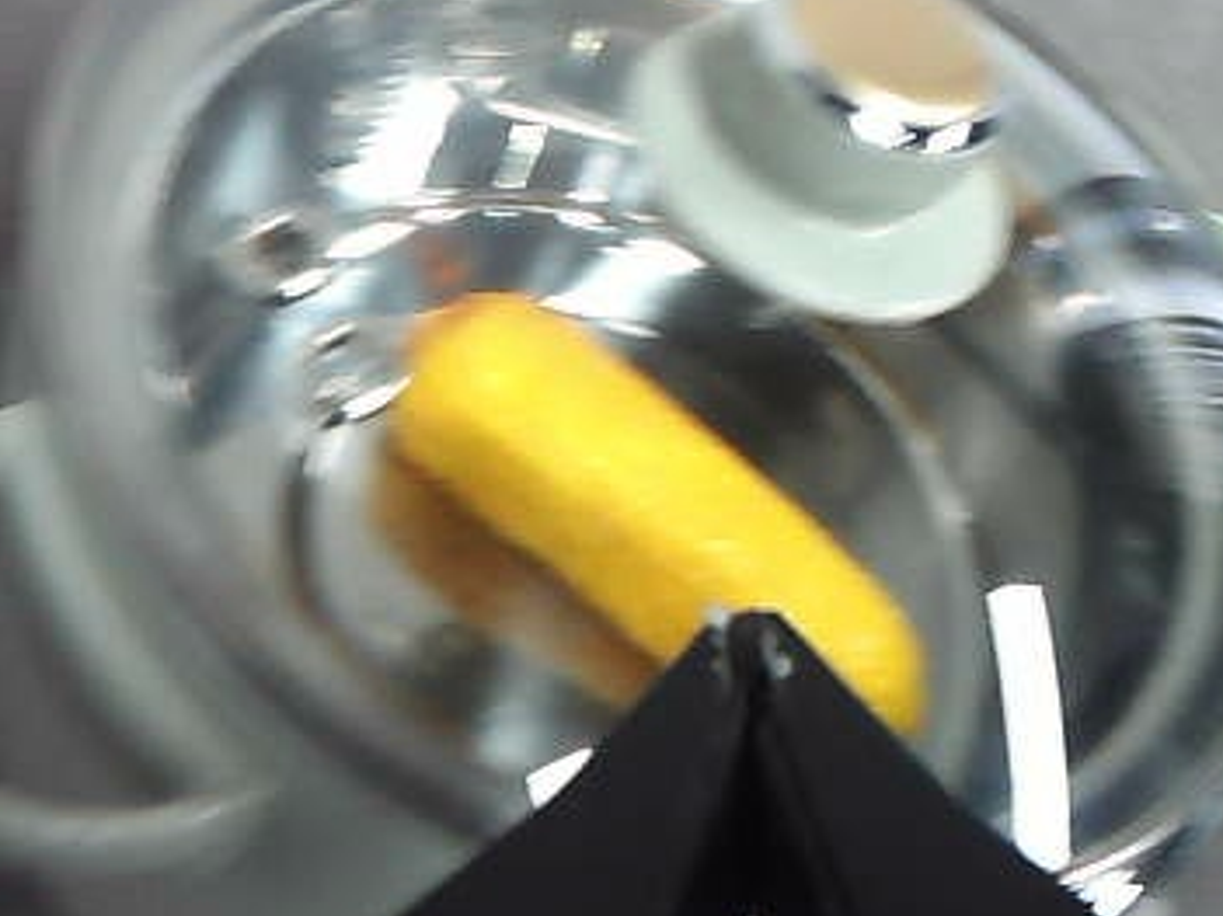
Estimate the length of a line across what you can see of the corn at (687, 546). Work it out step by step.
Real size ≈ 13.4 cm
Edges: (418, 330), (915, 730)
Apparent size = √((915 - 418)² + (730 - 330)²) = 638 px
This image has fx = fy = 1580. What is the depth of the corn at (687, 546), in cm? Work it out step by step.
Distance = focal length × real size / apparent size = 1580 × 13.4 / 638 = 33.2 cm
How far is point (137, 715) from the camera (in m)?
0.216
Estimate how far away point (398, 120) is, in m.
0.342
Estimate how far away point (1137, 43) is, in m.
0.708
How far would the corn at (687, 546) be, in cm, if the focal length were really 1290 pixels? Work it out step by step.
Distance = focal length × real size / apparent size = 1290 × 13.4 / 638 = 27.1 cm
